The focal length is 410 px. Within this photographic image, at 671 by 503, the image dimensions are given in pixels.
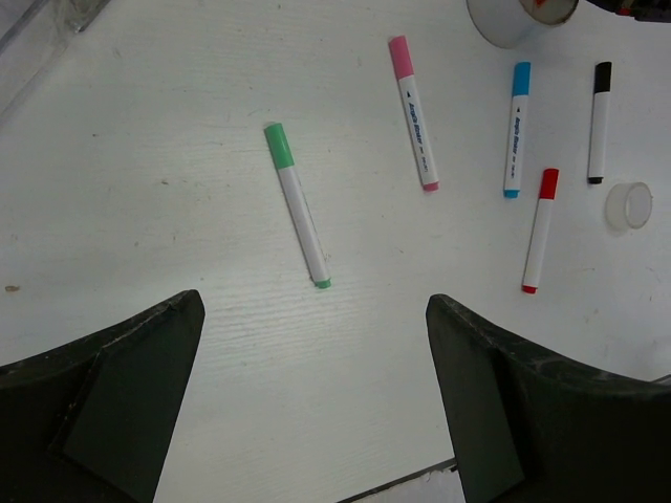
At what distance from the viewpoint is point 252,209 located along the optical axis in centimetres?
28.9

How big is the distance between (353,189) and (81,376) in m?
0.260

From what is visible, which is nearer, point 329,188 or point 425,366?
point 329,188

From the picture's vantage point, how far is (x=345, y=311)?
0.325 metres

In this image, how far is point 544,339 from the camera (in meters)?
0.419

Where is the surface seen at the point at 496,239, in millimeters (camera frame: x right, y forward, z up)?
(157, 382, 15)

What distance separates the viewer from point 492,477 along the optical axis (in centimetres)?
9.0

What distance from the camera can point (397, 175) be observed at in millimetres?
334

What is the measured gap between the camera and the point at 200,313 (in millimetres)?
156

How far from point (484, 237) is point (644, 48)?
29.8 centimetres

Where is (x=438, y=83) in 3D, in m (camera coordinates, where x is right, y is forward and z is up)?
(0.093, 0.343, 0.144)

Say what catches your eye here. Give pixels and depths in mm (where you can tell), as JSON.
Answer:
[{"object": "clear roll", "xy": [629, 204]}, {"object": "pink marker", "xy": [414, 113], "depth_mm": 327}, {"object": "green marker", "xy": [297, 204], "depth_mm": 295}]

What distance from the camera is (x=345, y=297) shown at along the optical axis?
324mm

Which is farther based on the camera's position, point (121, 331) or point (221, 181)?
point (221, 181)

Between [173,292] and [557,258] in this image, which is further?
[557,258]

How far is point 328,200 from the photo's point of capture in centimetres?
31.2

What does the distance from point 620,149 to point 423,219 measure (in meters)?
0.271

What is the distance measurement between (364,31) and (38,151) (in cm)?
23.7
